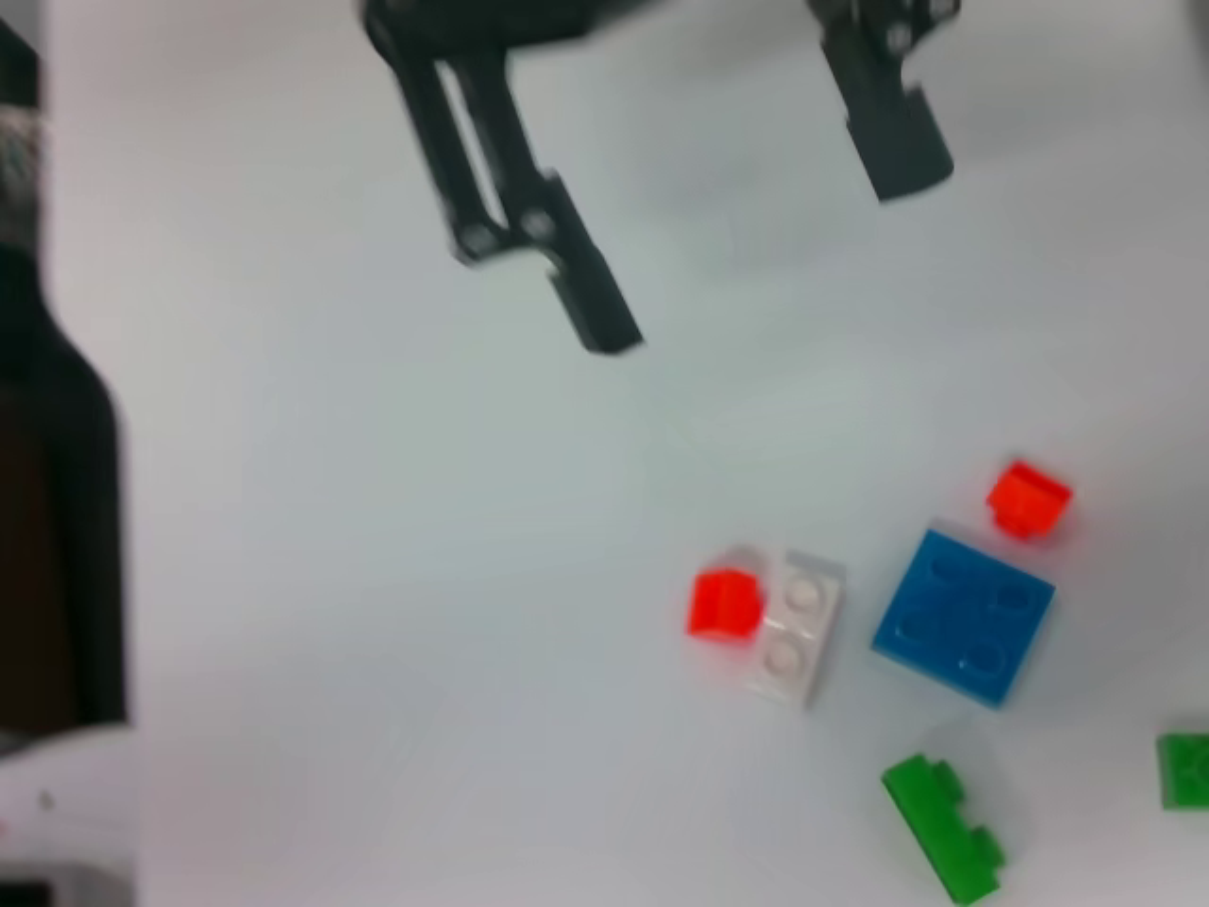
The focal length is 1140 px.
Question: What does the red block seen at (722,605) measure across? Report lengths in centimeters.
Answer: 1.8 centimeters.

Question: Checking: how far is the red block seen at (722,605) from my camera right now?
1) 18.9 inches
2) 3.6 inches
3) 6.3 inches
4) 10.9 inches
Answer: 4

